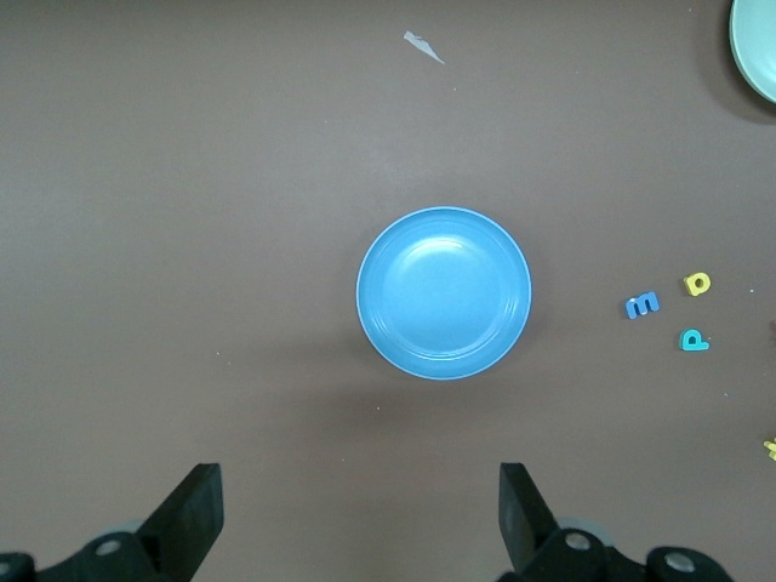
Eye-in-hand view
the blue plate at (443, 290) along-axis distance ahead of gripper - 15.3 inches.
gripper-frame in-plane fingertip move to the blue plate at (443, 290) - 2.7 inches right, then 1.4 inches up.
